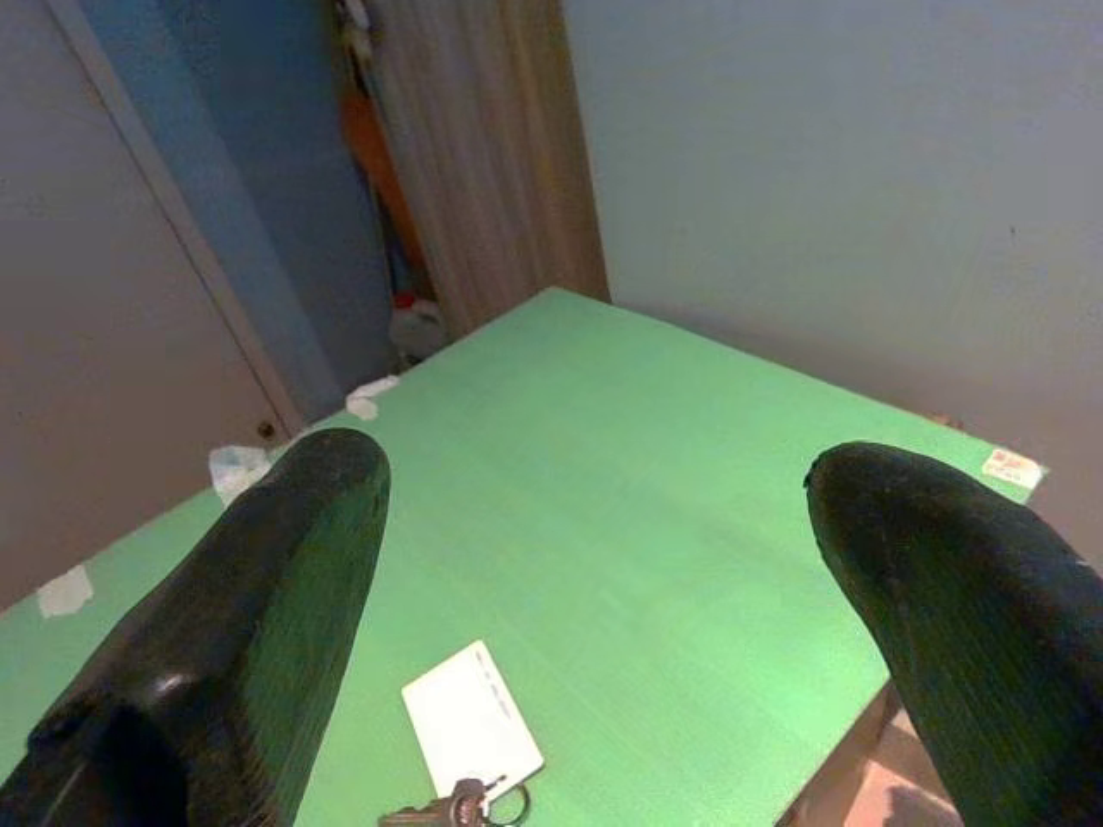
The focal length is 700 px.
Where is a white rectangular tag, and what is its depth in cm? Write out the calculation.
Position in the image: (469, 724)
Edge pixels: (423, 751), (516, 705)
Apparent span = sqrt((516 - 423)**2 + (751 - 705)**2) = 104 px
Physical span ~ 5.0 cm
Distance = focal length * physical span / apparent span = 700 * 5.0 / 104 = 33.7 cm
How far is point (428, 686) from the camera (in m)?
0.37
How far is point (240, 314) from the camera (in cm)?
113.1
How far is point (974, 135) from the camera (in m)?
0.39
